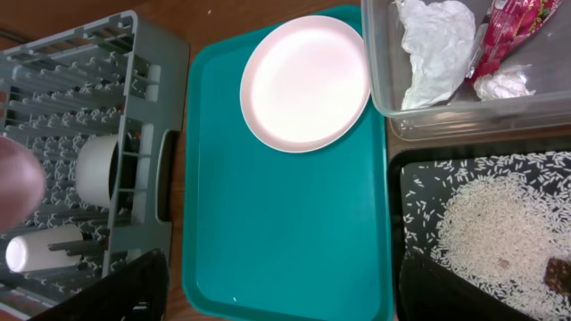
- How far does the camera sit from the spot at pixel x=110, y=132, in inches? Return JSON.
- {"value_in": 21.6}
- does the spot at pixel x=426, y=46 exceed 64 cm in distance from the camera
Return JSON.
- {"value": false}
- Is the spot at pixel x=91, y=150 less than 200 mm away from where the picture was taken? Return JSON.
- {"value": false}
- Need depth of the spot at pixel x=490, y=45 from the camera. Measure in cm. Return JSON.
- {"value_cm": 27.7}
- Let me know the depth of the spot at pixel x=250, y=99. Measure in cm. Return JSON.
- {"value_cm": 42.0}
